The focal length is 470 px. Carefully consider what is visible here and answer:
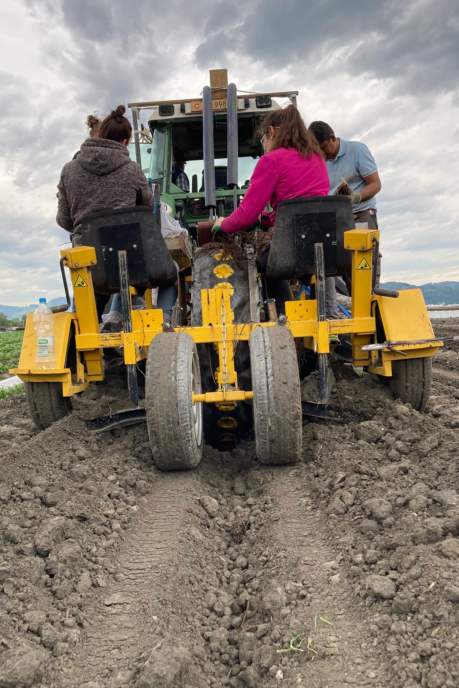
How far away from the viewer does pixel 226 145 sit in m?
6.39

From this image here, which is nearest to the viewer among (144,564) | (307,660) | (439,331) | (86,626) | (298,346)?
(307,660)

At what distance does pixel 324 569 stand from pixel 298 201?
7.58 feet

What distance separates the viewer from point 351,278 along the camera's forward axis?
141 inches

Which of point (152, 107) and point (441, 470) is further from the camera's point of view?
point (152, 107)

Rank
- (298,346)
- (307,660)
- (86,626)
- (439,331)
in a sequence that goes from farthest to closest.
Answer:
(439,331) → (298,346) → (86,626) → (307,660)

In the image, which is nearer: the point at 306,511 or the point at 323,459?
the point at 306,511

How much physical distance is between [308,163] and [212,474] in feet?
7.63

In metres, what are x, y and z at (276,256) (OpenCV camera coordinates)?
(0.34, -0.63, 3.40)

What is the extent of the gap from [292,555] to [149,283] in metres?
2.26

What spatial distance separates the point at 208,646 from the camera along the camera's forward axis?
1593 mm

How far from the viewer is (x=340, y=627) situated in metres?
1.54

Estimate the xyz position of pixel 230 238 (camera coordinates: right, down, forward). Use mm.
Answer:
(10, -874, 3902)

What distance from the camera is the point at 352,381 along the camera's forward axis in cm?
415

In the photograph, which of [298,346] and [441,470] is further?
[298,346]

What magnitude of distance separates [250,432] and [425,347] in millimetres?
1424

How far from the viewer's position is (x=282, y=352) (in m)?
2.77

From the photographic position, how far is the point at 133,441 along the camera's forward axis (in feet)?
11.1

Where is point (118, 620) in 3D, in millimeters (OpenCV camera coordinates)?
(-405, 1007, 1717)

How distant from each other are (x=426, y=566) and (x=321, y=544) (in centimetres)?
54

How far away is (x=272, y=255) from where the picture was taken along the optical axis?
3.40m

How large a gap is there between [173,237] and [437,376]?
3.80m

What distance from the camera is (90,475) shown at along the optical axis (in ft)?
9.15
